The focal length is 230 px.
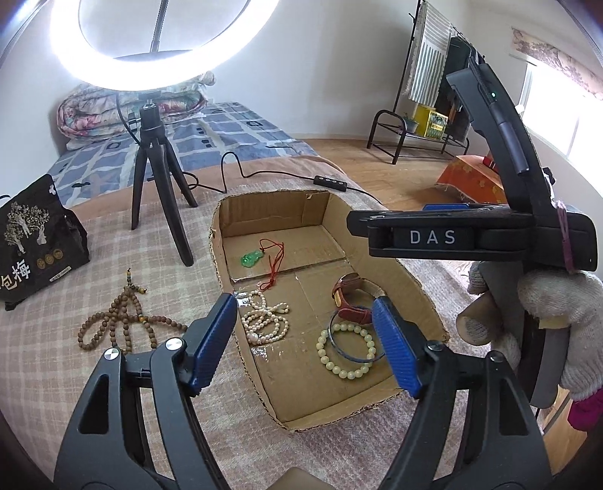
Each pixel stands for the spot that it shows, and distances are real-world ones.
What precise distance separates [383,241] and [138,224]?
1.206ft

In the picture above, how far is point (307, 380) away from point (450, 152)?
335.0 cm

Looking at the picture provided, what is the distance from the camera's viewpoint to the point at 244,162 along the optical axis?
514 millimetres

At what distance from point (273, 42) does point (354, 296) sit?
165.1cm

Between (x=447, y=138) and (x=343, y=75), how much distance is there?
1.414 metres

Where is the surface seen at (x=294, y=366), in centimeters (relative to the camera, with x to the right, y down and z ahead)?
(-0.7, 12.0, 19.2)

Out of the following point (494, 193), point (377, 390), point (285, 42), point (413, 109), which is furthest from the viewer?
point (413, 109)

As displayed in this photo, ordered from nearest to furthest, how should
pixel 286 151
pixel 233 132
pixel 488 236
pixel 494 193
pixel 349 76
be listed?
pixel 488 236, pixel 286 151, pixel 233 132, pixel 494 193, pixel 349 76

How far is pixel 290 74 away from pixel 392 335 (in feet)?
5.785

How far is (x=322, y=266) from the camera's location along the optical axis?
11.68 inches

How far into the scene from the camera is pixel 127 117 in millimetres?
674

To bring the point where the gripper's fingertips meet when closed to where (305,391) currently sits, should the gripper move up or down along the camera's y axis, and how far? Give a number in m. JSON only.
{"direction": "down", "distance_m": 0.103}

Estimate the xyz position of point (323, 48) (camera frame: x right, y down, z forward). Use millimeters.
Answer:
(159, -1402, 1296)

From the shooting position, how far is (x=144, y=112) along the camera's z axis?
0.620 feet

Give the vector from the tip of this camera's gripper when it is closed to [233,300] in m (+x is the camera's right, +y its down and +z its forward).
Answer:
(-0.035, -0.002, -0.018)

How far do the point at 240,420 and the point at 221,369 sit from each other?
5.3cm

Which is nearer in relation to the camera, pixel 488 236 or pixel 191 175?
pixel 488 236

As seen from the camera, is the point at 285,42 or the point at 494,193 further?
the point at 285,42

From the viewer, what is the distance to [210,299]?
0.239 metres

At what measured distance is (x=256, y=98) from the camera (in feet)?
4.574

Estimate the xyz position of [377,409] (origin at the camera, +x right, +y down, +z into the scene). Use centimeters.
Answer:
(7.1, 16.4, 16.8)

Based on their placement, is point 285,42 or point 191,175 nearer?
point 191,175

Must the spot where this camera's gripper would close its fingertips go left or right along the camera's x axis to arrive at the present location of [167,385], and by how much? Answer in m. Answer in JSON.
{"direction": "left", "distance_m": 0.041}

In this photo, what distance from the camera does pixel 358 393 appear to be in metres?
0.177

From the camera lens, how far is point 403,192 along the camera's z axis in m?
1.308

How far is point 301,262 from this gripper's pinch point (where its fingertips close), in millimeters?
164

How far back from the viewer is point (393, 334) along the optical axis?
0.086m
